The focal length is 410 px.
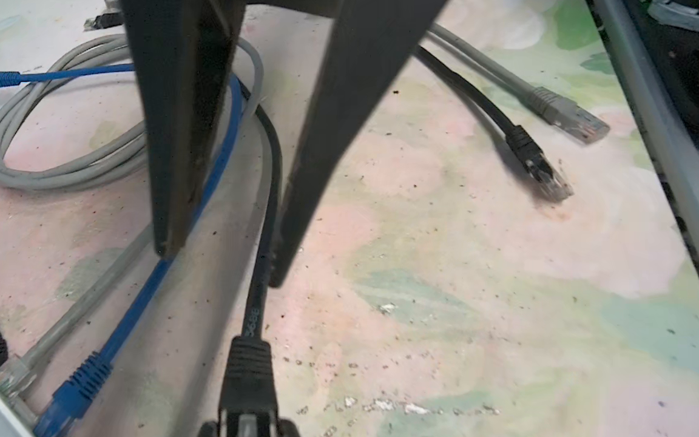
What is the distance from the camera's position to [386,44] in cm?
7.7

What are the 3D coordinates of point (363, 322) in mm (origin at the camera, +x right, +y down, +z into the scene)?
(4, 45, 197)

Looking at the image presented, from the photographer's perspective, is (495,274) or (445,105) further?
(445,105)

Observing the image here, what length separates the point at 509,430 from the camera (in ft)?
0.57

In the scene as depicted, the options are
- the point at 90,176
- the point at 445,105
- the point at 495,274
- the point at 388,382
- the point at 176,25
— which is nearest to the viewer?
the point at 176,25

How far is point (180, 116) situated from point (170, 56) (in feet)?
0.04

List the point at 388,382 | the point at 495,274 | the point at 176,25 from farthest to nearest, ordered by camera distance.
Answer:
the point at 495,274
the point at 388,382
the point at 176,25

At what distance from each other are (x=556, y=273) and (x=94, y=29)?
46.0cm

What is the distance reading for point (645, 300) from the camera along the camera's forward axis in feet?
0.68

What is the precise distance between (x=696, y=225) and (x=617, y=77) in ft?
0.38

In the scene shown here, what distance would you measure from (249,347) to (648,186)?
224 mm

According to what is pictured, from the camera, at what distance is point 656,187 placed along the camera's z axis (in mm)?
245

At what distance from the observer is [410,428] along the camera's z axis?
0.17m

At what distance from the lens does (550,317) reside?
20.2 centimetres

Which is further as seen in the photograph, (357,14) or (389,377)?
(389,377)

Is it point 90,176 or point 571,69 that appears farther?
point 571,69

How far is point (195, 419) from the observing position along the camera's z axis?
168 millimetres

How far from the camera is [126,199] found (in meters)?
0.24

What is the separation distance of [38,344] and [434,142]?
0.799 ft

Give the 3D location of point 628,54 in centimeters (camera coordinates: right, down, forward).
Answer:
(16.8, -9.8, 30.9)

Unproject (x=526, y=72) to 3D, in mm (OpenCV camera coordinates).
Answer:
(110, -90, 304)

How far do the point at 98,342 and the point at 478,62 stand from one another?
28.8 cm

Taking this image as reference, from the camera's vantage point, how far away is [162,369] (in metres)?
0.18
